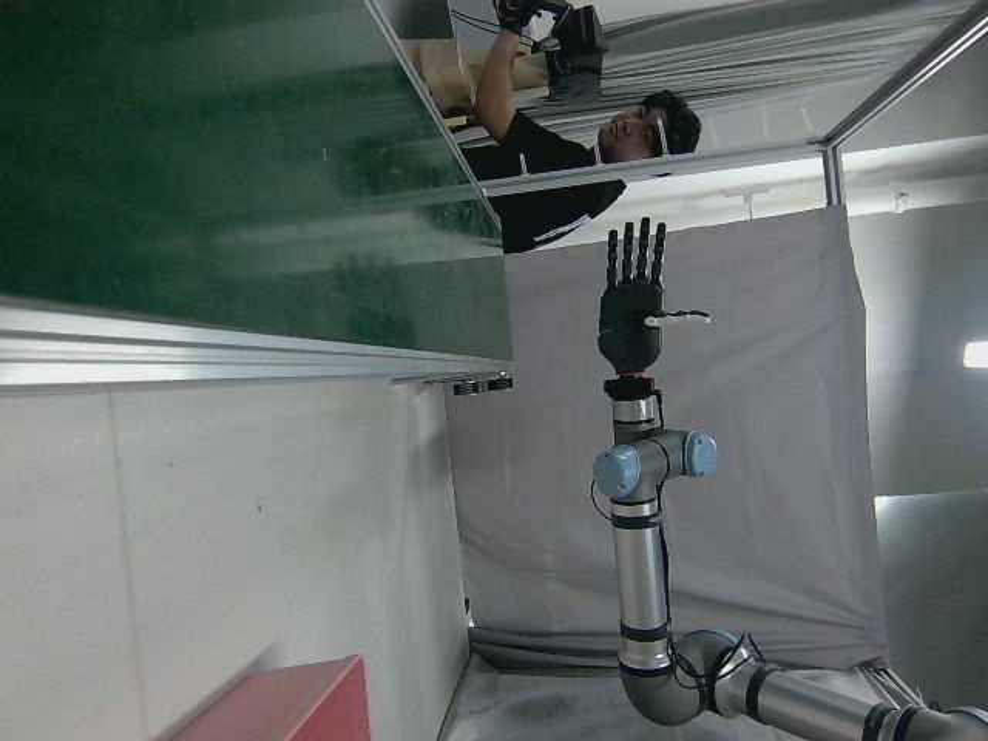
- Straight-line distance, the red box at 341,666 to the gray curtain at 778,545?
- 48.6 inches
